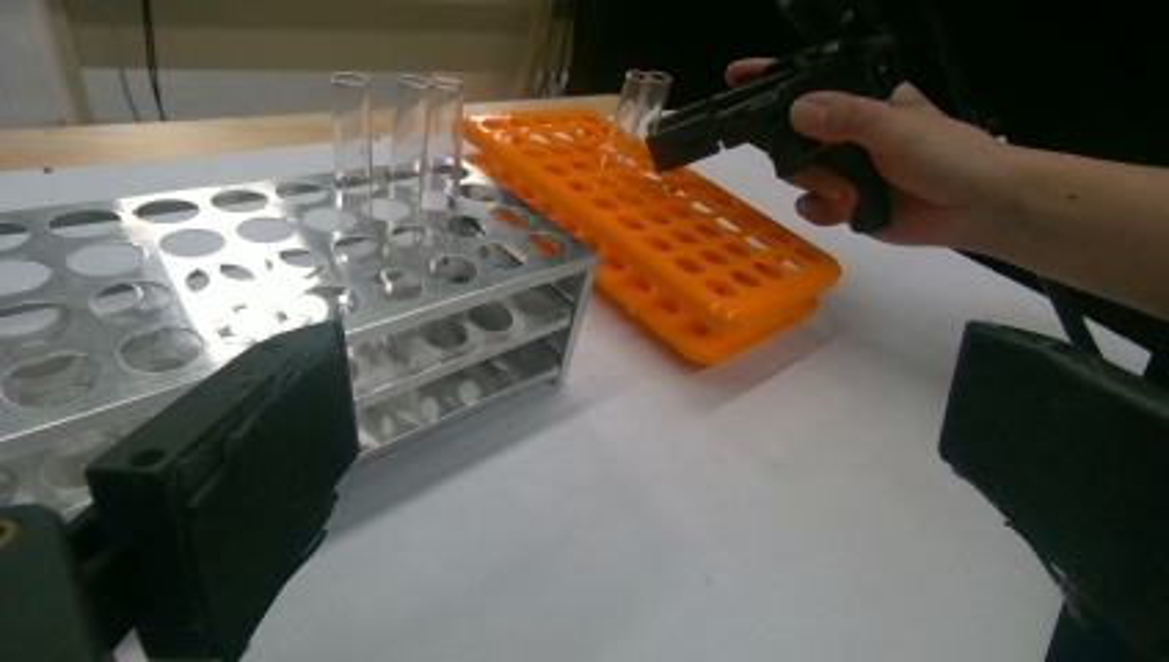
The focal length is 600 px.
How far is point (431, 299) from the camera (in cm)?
20.3
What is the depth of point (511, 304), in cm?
25.6
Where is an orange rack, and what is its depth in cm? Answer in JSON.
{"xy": [707, 268], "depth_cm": 31.9}
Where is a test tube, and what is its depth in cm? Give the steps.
Location: (351, 84)
Endpoints: (351, 73), (351, 191)
Apparent size = 191 - 73 = 118 px
Real size: about 4.7 cm
Depth = focal length * real size / apparent size = 600 * 4.7 / 118 = 23.9 cm
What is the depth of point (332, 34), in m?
1.477
